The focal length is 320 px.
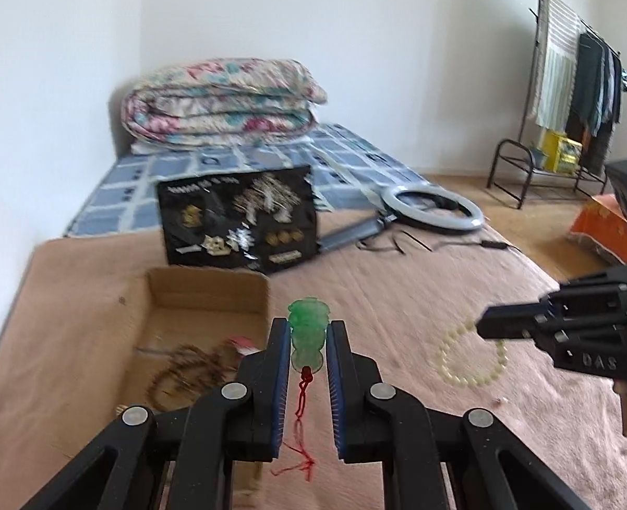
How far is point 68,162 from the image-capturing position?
57.6cm

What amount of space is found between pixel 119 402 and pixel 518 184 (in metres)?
2.558

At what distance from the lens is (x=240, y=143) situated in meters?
1.091

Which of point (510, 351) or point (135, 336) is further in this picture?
point (510, 351)

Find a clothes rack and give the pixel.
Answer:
(576, 91)

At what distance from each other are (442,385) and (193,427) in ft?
1.102

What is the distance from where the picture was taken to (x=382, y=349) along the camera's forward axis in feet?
1.219

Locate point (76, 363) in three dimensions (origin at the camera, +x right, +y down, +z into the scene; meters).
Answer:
(-0.279, 0.131, 0.290)

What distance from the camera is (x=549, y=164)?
172.2cm

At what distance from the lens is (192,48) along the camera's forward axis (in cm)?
119.8

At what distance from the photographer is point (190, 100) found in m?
0.946

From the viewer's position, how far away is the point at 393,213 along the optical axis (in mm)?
653

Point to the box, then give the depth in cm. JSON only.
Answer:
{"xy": [206, 292], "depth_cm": 38.7}

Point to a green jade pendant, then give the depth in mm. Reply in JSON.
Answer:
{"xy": [308, 336], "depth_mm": 118}

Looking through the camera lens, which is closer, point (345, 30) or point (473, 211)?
point (473, 211)

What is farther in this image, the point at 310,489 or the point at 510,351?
the point at 510,351

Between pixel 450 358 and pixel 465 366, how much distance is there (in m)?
0.023

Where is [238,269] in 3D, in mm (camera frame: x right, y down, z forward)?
(-108, 21, 455)

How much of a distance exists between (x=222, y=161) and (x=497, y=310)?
914 mm

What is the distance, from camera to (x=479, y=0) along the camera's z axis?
135.2cm
